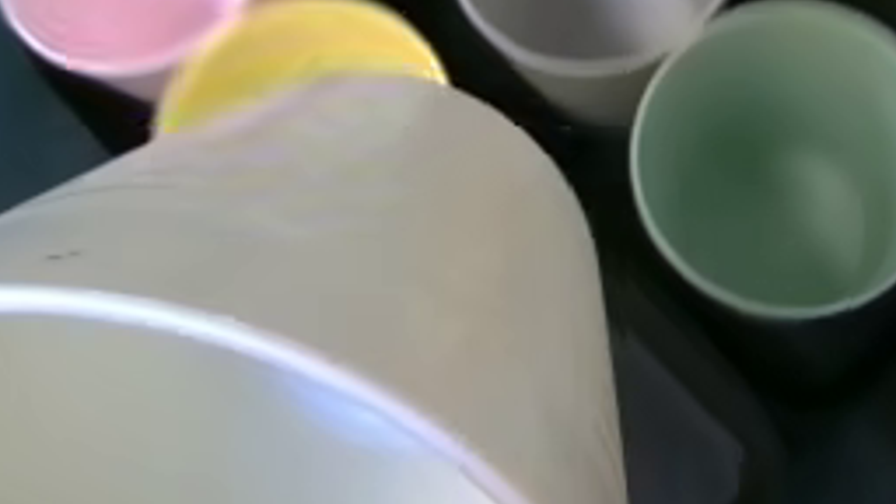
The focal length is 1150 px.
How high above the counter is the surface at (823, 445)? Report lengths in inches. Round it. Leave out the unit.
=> 0
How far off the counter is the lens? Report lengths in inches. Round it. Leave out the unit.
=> 14
